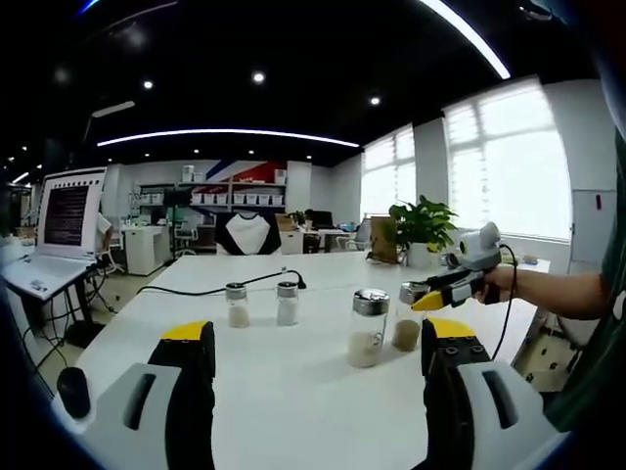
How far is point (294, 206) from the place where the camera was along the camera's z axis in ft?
17.267

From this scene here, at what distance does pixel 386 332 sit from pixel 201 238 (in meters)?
4.824

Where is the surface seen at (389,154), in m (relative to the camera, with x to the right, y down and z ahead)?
(1.330, -1.496, 3.567)

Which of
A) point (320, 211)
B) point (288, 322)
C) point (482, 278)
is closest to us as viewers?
point (482, 278)

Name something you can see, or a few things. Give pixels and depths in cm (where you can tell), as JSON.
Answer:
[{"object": "mouse", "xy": [71, 390]}, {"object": "potted plant", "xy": [421, 225], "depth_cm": 90.9}, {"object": "white table", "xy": [292, 391], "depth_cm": 21.4}, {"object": "black cable", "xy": [197, 294]}, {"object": "laptop", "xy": [65, 225]}]

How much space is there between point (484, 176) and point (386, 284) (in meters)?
2.210

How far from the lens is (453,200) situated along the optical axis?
7.493 ft

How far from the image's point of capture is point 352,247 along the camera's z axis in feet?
9.933

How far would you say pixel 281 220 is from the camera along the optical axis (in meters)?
3.122

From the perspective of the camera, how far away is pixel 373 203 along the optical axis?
13.489 ft

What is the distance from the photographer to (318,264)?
1002 mm

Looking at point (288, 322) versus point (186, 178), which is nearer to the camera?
point (288, 322)

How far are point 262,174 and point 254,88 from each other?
9.209 feet

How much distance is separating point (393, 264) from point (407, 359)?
0.780 meters

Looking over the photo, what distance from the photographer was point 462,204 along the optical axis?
2157 mm

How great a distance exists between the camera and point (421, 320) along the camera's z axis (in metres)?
0.297

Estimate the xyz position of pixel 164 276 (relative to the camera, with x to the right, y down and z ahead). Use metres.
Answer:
(-0.582, 0.164, 0.599)

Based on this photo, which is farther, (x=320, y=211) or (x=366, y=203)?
(x=366, y=203)
